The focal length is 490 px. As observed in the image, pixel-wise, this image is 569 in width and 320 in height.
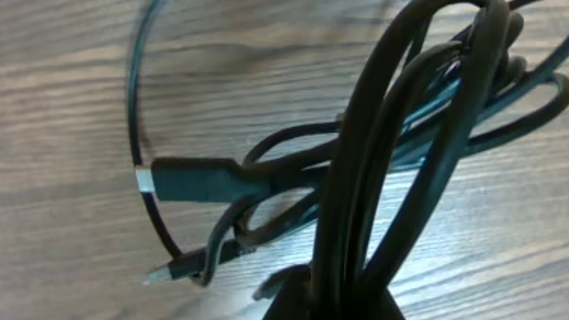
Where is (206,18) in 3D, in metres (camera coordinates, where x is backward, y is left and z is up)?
(-0.259, 0.041, 0.074)

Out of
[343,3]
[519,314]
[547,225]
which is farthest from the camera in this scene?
[519,314]

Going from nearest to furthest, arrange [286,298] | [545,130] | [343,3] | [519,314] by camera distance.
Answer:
[286,298] → [343,3] → [545,130] → [519,314]

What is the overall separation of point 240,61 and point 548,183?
20.0 cm

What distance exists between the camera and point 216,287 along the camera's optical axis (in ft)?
1.073

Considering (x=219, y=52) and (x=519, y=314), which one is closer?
(x=219, y=52)

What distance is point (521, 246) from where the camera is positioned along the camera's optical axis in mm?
307

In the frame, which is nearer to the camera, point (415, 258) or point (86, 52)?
point (86, 52)

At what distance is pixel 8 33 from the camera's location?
26.7 centimetres

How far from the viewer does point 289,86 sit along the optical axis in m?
0.271

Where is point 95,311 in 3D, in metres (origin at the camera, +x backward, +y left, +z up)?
(-0.338, 0.119, -0.096)

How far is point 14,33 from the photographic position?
0.877ft

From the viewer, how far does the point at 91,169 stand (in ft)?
0.974

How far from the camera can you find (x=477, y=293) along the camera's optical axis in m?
0.323

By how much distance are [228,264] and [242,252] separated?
0.063 ft

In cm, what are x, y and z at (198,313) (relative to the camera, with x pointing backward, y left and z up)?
(-33.6, 5.4, -9.9)

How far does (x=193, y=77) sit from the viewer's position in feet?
0.891

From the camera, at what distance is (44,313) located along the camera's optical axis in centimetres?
34.0

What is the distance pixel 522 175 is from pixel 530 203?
0.067 feet

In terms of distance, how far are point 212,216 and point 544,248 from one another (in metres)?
0.213

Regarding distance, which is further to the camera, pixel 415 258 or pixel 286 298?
pixel 415 258

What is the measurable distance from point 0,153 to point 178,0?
136 millimetres

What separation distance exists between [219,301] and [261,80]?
15.0 cm
